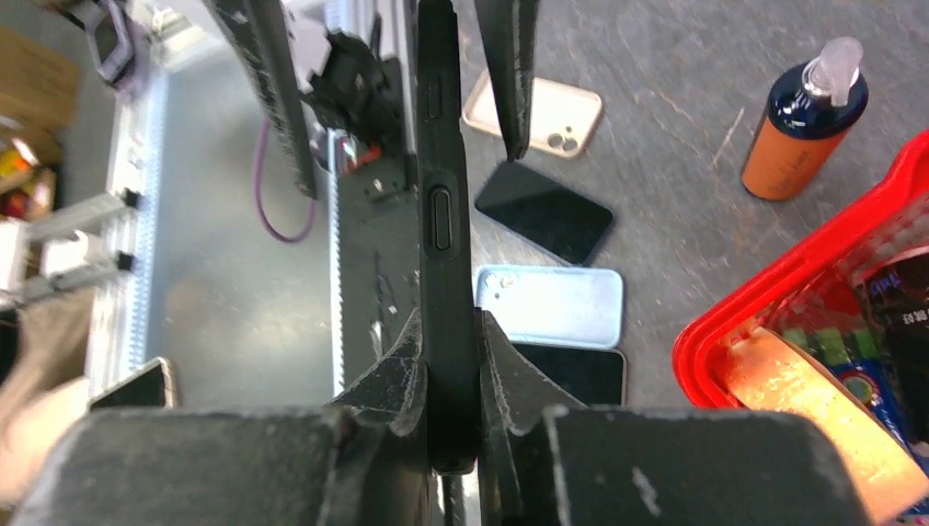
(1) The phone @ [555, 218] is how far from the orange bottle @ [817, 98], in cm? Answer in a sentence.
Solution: Measured in 3D, the distance from the orange bottle @ [817, 98] to the phone @ [555, 218] is 24.4 cm.
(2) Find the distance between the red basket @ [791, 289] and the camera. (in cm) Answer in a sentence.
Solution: Relative to the camera, the red basket @ [791, 289] sits at a depth of 20.6 cm.
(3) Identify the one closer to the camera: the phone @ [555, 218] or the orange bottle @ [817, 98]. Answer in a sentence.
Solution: Measured from the camera, the closer of the phone @ [555, 218] and the orange bottle @ [817, 98] is the orange bottle.
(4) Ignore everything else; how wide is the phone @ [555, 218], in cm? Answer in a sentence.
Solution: To fit around the phone @ [555, 218], the fingers should spread 6.9 cm.
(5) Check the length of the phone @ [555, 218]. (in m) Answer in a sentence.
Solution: In real life, the phone @ [555, 218] is about 0.141 m long.
